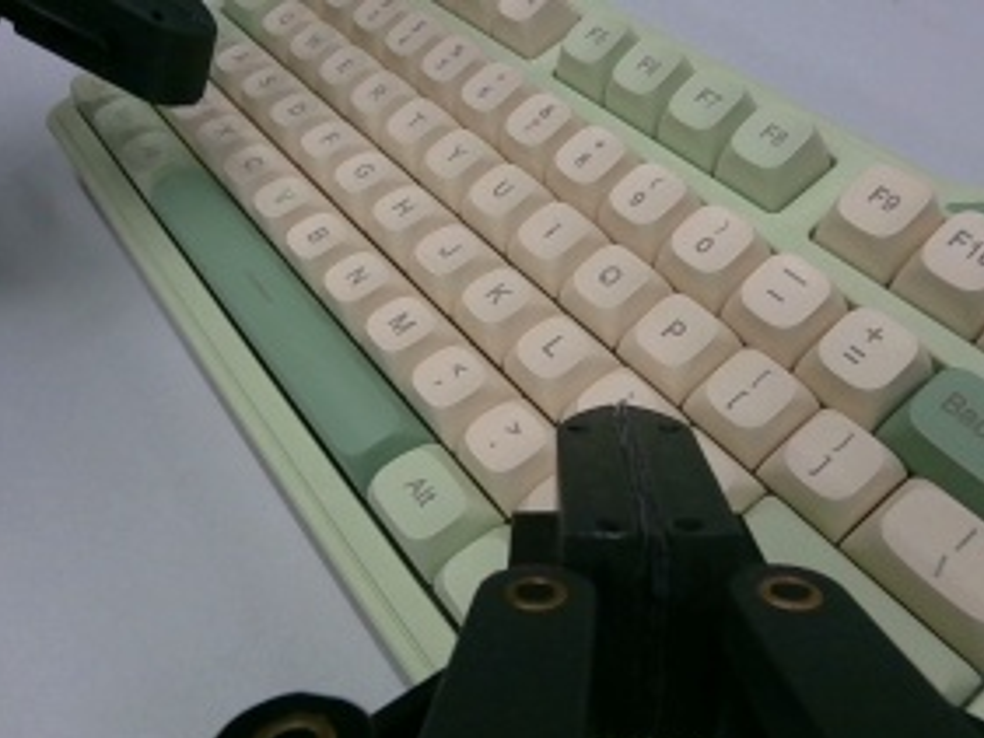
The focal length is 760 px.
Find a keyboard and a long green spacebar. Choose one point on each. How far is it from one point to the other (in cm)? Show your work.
Keyboard: at (484, 222), depth: about 17.6 cm
Long green spacebar: at (365, 424), depth: about 14.9 cm
Offset across the image: about 5.1 cm
Depth offset = 17.6 - 14.9 = 2.7 cm
Total distance = sqrt(offset across the image^2 + depth offset^2) = sqrt(5.1^2 + 2.7^2) = 5.8 cm
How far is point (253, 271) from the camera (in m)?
0.18
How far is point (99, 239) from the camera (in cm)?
23.9
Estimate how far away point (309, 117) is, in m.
0.20
